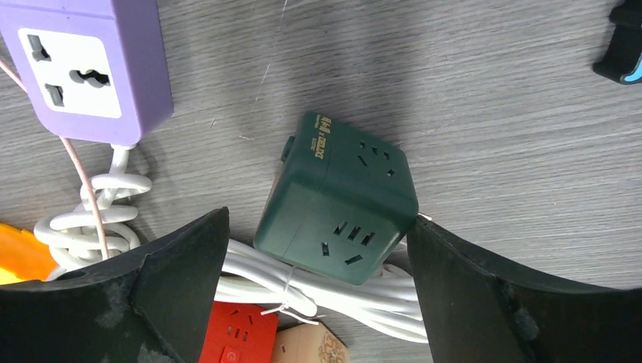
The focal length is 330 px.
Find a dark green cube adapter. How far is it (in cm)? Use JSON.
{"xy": [341, 207], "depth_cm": 12.8}
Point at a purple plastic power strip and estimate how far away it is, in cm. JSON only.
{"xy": [121, 22], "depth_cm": 12.4}
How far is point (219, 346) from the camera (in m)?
0.226
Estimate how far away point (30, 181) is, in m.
0.211
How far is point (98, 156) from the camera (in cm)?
19.6
